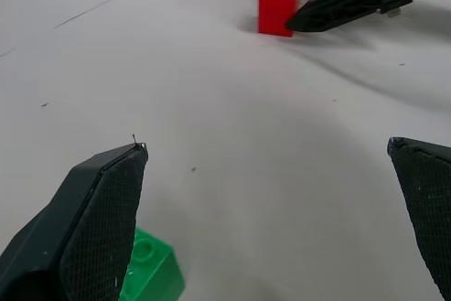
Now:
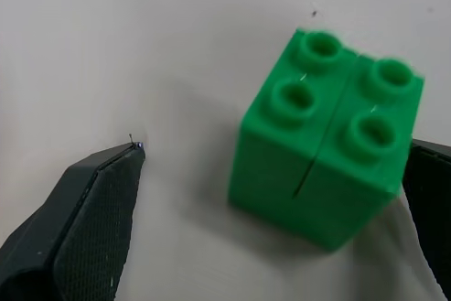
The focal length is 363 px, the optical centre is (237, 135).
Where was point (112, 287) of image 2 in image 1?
on the gripper
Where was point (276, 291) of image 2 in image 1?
out of view
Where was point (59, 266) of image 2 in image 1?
on the gripper
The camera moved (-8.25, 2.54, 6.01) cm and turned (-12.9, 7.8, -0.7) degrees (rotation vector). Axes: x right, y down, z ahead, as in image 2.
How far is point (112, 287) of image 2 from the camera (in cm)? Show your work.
Match in image 1: it moves with the camera, so can't triangulate
Depth ≈ 7.3 cm
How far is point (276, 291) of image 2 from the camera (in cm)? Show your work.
Match in image 1: out of view, so can't triangulate
Depth ≈ 8.8 cm
